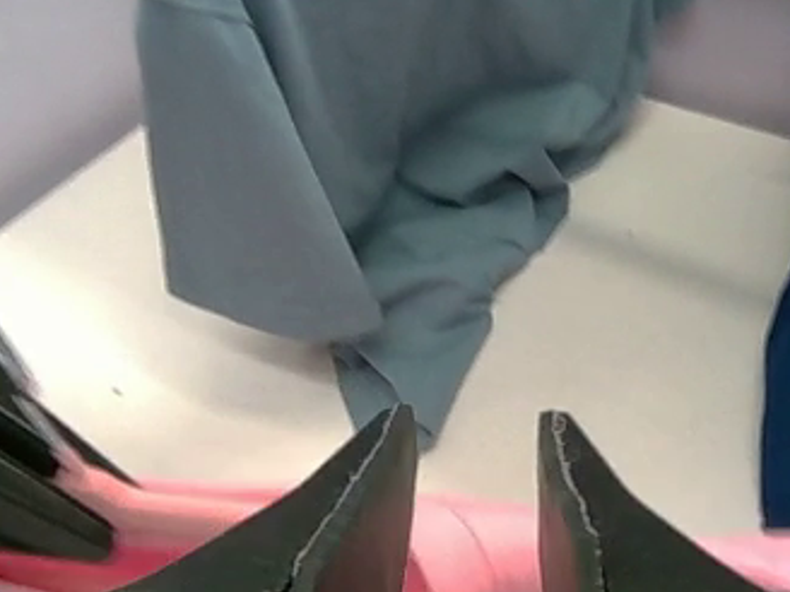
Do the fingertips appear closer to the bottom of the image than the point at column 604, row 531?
no
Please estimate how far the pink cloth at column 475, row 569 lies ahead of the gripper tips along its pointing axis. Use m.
0.007 m
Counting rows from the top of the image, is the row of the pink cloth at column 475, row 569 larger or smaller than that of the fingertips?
larger
